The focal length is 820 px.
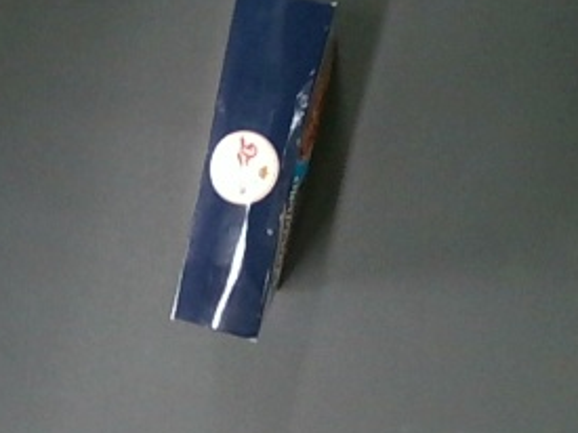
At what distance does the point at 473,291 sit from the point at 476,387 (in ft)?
0.183

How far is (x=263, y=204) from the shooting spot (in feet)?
1.188

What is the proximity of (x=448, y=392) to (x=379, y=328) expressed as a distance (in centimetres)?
5.4

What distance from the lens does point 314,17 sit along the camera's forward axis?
35.1 centimetres

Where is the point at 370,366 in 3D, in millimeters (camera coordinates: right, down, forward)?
(47, 88, 479)

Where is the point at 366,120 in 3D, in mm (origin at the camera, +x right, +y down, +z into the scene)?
(40, -50, 469)

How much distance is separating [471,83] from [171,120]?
0.535 feet

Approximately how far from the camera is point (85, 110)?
0.476m

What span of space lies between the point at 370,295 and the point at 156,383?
0.140 metres

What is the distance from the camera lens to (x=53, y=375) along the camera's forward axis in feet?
1.620

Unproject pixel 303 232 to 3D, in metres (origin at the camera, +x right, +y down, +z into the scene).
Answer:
(0.007, 0.010, 0.476)

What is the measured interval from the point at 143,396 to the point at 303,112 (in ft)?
0.734

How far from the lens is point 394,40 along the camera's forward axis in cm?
46.4

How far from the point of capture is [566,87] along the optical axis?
0.461 metres

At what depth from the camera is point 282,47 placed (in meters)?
0.351

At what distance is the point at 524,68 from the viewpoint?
0.462m

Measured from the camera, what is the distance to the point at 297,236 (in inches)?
18.73

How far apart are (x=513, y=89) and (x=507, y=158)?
3.6cm
